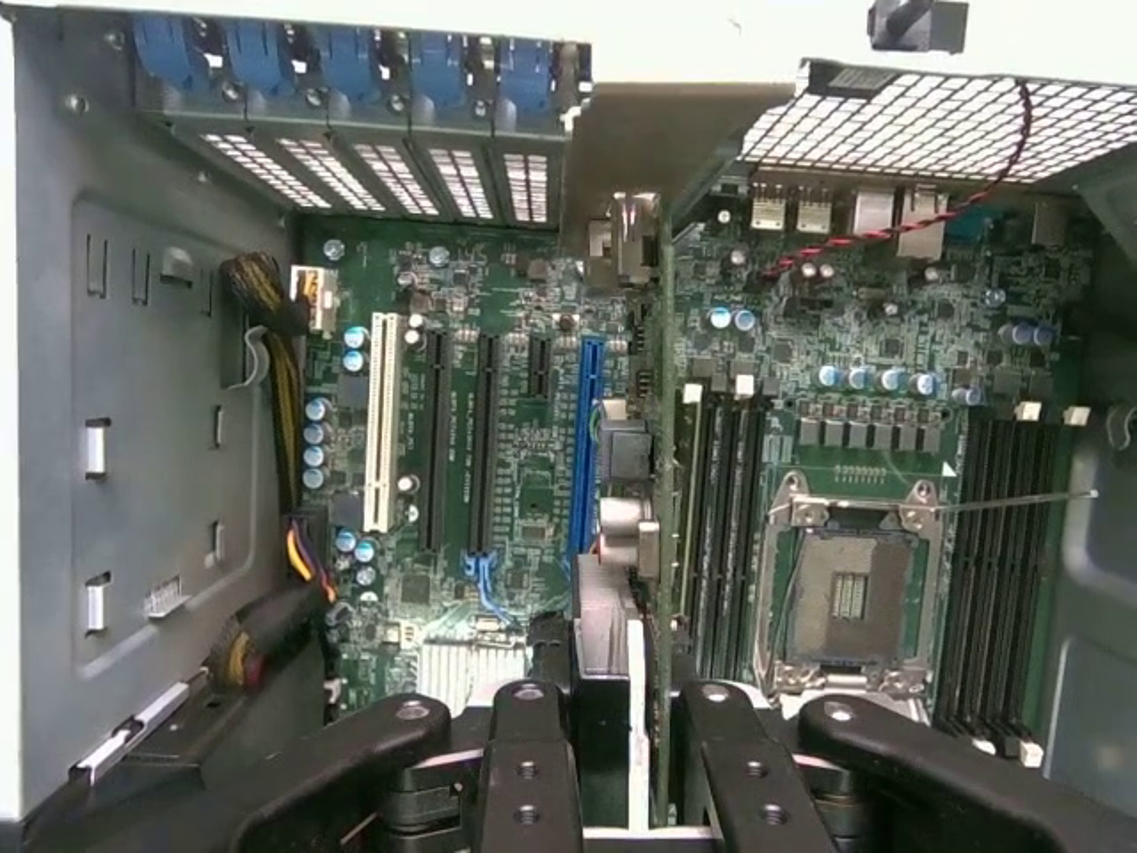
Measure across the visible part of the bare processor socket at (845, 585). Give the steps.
Actual size ≈ 7.9 cm
Edges: (757, 580), (938, 591)
Size in the image = sqrt((938 - 757)^2 + (591 - 580)^2) = 181 px
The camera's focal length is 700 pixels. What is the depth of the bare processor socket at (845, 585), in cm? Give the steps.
Depth = focal length * actual size / size in the image = 700 * 7.9 / 181 = 30.6 cm
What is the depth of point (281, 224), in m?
0.266
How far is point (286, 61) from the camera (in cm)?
16.0
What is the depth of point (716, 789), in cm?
8.1
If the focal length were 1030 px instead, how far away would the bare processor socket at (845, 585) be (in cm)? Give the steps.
Depth = focal length * actual size / size in the image = 1030 * 7.9 / 181 = 45.0 cm
